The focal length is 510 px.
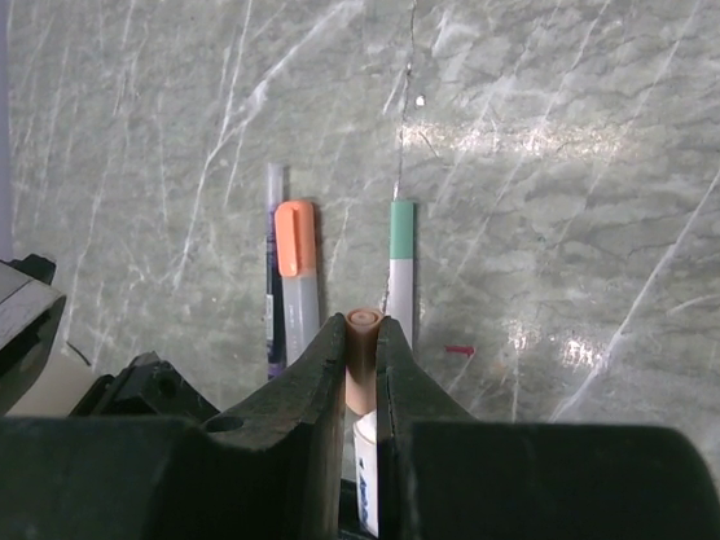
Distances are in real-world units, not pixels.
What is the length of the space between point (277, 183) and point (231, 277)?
8.4 centimetres

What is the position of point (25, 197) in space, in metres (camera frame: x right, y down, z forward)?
(-0.356, -0.077, 0.553)

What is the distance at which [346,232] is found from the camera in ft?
0.98

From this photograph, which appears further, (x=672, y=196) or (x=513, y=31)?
(x=513, y=31)

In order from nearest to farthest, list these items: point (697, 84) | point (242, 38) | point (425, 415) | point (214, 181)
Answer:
point (425, 415) → point (697, 84) → point (242, 38) → point (214, 181)

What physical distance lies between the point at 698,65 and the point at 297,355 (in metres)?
0.25

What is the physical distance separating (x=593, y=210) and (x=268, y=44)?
0.739ft

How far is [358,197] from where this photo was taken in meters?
0.29

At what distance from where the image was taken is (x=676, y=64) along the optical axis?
0.20 meters

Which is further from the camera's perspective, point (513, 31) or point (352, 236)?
point (352, 236)

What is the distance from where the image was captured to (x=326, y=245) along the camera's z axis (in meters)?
0.31

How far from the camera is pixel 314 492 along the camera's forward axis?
0.06 metres

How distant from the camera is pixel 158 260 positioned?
415mm

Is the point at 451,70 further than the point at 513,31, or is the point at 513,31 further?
the point at 451,70

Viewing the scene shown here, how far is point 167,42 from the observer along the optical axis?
386 mm

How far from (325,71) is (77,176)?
1.009ft

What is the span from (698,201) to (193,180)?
0.32m

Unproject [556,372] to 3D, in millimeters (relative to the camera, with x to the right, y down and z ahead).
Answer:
(92, 48, 233)

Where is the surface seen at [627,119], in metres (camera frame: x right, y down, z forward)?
(0.112, -0.063, 0.207)

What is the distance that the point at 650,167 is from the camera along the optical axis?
0.20m

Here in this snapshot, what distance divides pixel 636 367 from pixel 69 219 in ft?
1.64

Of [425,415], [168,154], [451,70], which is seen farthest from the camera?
[168,154]

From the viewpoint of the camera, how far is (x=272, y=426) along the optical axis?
0.07 m
